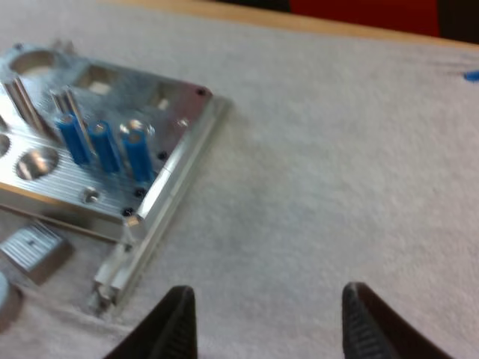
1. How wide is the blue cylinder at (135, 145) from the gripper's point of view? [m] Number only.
0.018
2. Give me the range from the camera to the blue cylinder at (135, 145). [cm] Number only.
36.9
